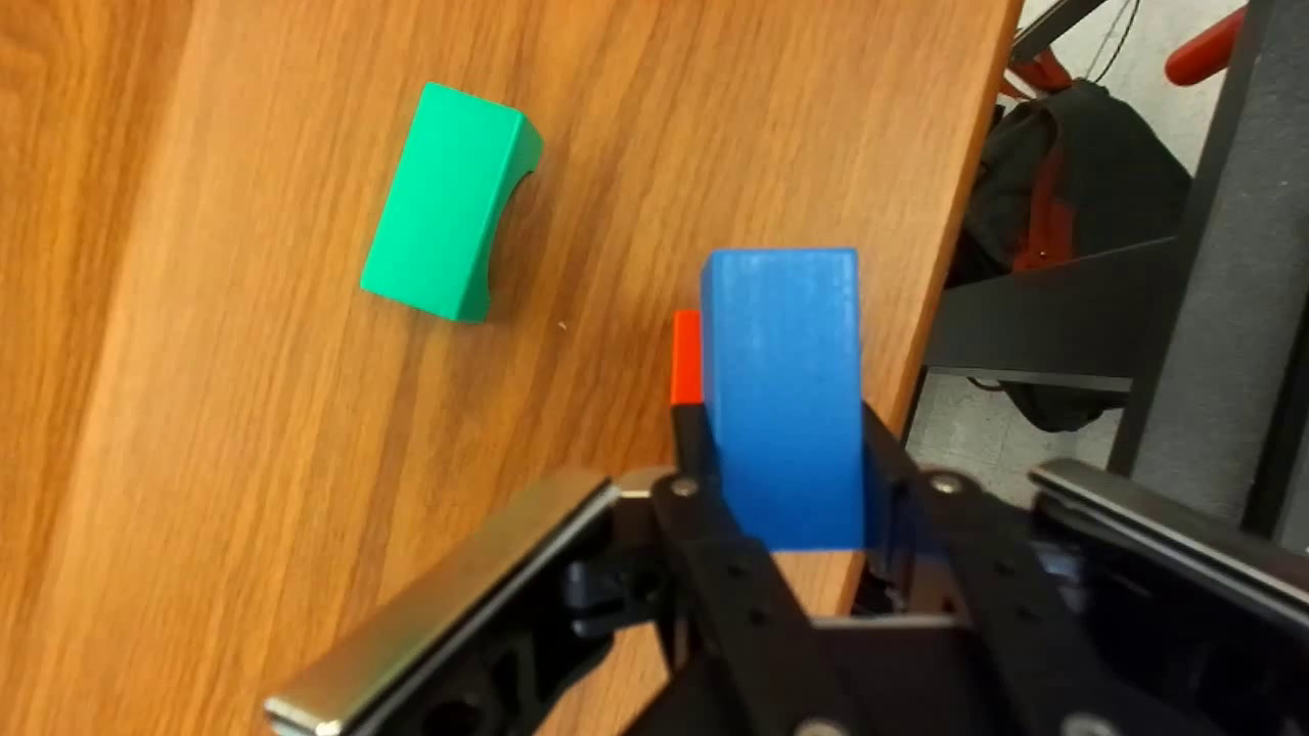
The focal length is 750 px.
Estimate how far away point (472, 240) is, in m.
0.207
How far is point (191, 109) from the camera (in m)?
0.240
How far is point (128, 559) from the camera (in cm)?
24.4
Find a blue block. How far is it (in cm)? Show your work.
Position in the image: (785, 389)
Opposite edges: (778, 250), (787, 551)
Size in pixels = sqrt((787 - 778)**2 + (551 - 250)**2) = 301 px
Real size ~ 6.2 cm
Distance from the camera = focal length * real size / size in pixels = 750 * 6.2 / 301 = 15.4 cm
